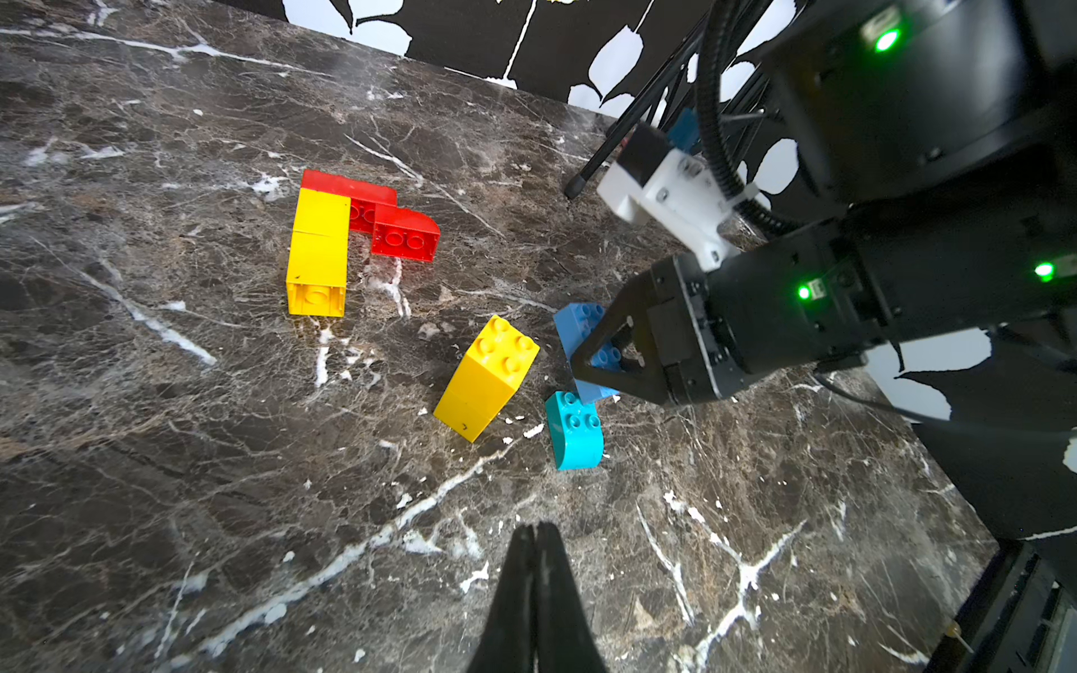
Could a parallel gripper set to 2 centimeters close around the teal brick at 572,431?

no

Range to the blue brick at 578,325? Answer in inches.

~10.2 inches

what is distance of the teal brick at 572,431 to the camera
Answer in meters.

~0.258 meters

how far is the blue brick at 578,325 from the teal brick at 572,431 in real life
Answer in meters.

~0.068 meters

